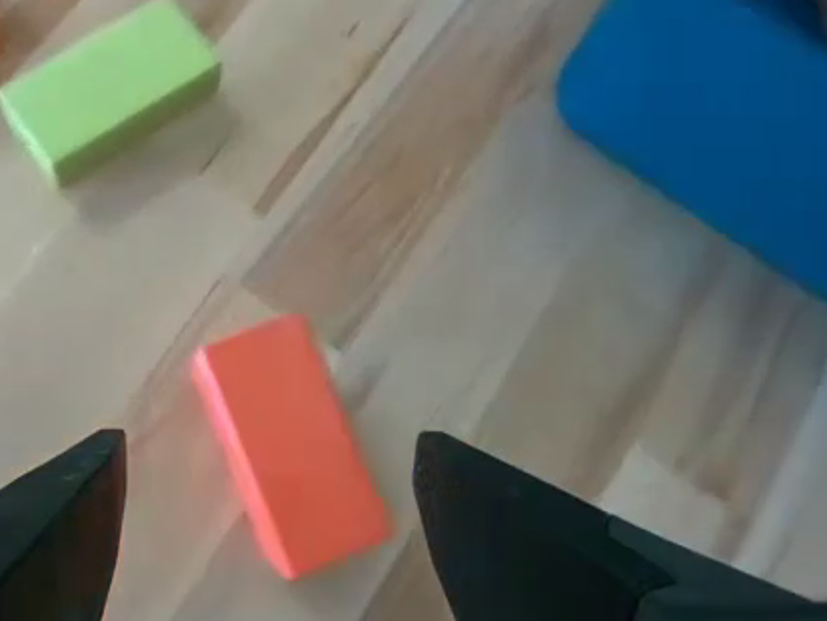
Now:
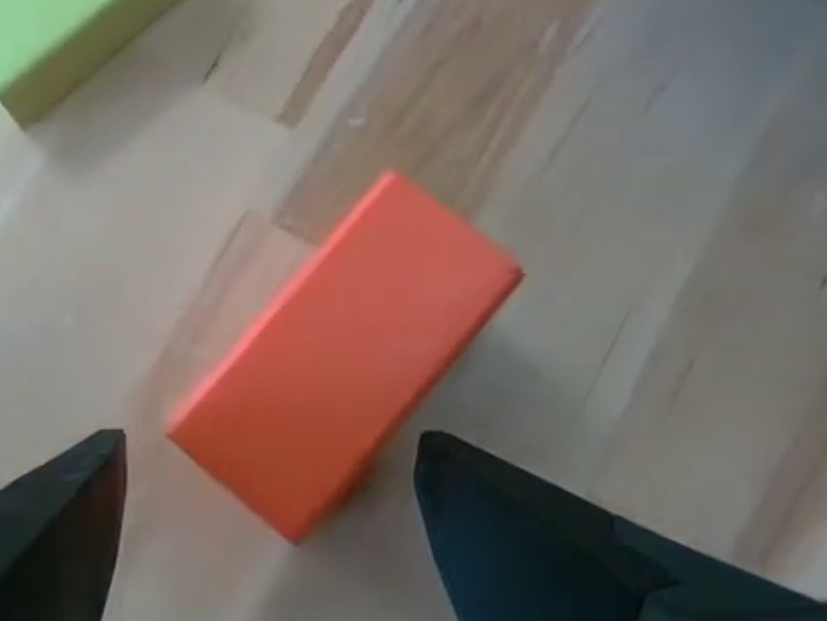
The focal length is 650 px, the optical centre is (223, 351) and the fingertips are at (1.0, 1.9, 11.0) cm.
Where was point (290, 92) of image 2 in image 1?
[264, 190]
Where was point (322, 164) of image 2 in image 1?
[280, 246]
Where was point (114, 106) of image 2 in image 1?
[132, 182]
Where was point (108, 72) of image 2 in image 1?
[130, 156]
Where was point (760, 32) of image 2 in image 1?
[577, 199]
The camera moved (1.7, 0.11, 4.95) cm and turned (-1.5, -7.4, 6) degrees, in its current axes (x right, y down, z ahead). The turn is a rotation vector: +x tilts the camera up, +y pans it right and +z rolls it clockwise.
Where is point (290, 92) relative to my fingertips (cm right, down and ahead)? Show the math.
In image 1: (264, 190)
Lens distortion: small
Without the rotation = (264, 190) rotated by (1.5, 7.4, -6) degrees = (331, 161)
Shift in y = 161 - 92 = 69 px
Pixels from centre = 161 - 351 = -190 px
Depth = (focal length * move down - pixels from centre * move ahead) / shift = (650 * 0.11 - (-190) * 4.95) / 69 = (71.5 - (-940.5)) / 69 = 1012 / 69 = 14.7 cm
Right of the camera = (x - centre x) * depth / focal length = (290 - 223) * 14.7 / 650 = 1.5 cm
Down from the camera = (y - centre y) * depth / focal length = (92 - 351) * 14.7 / 650 = -5.9 cm
From the fingertips = (right, down, depth) - fingertips = (1.5, -5.9, 14.7) - (1.0, 1.9, 11.0) = (0.5, -7.8, 3.7) cm
Would closing now pinch that exact spot? no
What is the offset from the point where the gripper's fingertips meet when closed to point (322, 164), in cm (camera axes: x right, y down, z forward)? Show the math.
In image 1: (280, 246)
Lens distortion: small
Without the rotation = (280, 246) rotated by (1.5, 7.4, -6) degrees = (354, 216)
Shift in y = 216 - 164 = 52 px
Pixels from centre = 216 - 351 = -135 px
Depth = (focal length * move down - pixels from centre * move ahead) / shift = (650 * 0.11 - (-135) * 4.95) / 52 = (71.5 - (-668.25)) / 52 = 739.75 / 52 = 14.2 cm
Right of the camera = (x - centre x) * depth / focal length = (322 - 223) * 14.2 / 650 = 2.2 cm
Down from the camera = (y - centre y) * depth / focal length = (164 - 351) * 14.2 / 650 = -4.1 cm
From the fingertips = (right, down, depth) - fingertips = (2.2, -4.1, 14.2) - (1.0, 1.9, 11.0) = (1.2, -6.0, 3.2) cm
Would closing now pinch that exact spot? no
